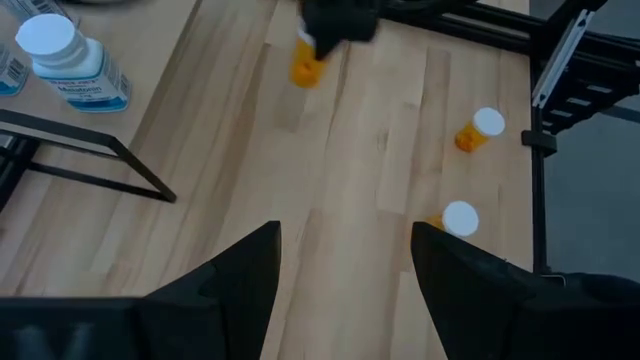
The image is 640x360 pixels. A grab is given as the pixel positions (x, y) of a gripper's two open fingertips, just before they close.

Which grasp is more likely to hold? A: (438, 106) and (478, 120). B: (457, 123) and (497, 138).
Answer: B

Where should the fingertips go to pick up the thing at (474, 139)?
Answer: [[463, 115], [493, 146]]

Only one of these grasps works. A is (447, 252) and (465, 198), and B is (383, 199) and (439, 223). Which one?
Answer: A

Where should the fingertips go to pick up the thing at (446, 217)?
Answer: [[440, 200], [462, 244]]

